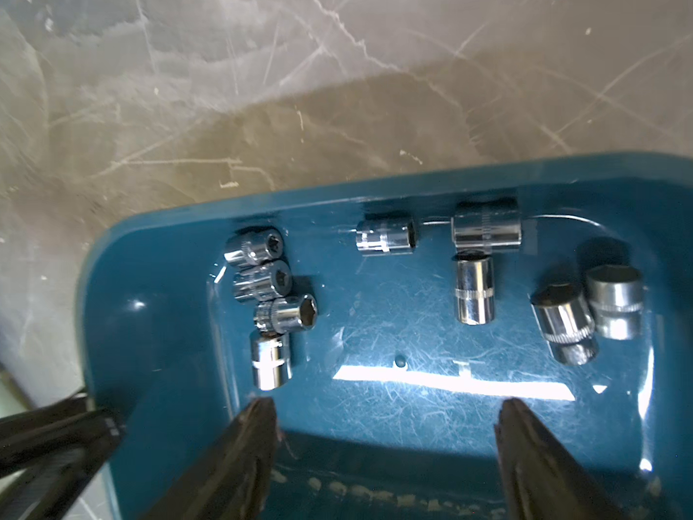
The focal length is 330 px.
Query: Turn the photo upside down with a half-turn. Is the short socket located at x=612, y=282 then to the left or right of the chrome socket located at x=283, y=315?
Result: left
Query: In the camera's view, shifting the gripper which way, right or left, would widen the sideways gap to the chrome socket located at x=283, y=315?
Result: right
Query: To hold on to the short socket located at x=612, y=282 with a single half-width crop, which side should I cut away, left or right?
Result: left
